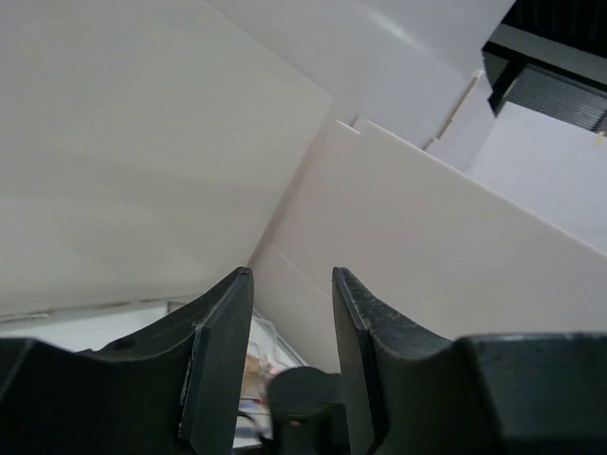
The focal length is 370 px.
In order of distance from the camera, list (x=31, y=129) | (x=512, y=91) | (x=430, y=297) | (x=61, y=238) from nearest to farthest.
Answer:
(x=31, y=129) < (x=61, y=238) < (x=430, y=297) < (x=512, y=91)

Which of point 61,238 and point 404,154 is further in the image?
point 404,154

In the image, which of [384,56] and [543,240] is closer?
[543,240]

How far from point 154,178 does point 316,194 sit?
40.3cm

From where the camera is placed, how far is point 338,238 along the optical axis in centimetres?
88.6

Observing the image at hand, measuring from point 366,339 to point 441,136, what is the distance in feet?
5.35

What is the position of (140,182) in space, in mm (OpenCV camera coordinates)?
(-278, -85, 622)

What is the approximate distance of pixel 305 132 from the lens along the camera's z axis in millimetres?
863

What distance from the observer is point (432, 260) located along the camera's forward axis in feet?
2.50

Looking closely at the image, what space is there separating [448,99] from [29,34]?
1352 millimetres

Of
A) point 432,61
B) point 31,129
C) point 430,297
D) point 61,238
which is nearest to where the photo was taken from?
point 31,129

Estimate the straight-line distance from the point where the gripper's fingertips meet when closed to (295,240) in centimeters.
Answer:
80.2

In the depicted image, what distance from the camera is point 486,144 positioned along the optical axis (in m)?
1.94

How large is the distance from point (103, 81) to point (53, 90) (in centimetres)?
6.1

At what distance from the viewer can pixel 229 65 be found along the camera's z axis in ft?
2.03

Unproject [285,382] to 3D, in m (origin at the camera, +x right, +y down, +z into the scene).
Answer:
(-0.018, 0.126, 0.310)

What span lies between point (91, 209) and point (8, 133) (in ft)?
0.54

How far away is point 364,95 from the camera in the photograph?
3.200ft

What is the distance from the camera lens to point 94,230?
0.61m

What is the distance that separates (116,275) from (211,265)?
23.8 cm

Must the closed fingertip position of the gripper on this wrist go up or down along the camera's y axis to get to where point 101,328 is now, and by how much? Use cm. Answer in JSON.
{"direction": "down", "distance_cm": 15.4}

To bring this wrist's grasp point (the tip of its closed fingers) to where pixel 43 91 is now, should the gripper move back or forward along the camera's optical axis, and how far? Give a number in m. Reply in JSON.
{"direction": "forward", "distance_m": 0.298}

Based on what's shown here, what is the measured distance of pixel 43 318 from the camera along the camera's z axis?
0.61 metres

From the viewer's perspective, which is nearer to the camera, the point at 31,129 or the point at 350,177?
the point at 31,129

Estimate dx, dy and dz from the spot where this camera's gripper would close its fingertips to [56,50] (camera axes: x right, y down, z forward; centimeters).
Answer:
(-29.1, -23.3, 28.7)

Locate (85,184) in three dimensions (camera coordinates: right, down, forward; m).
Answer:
(-0.331, -0.073, 0.553)

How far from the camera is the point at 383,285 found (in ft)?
2.69
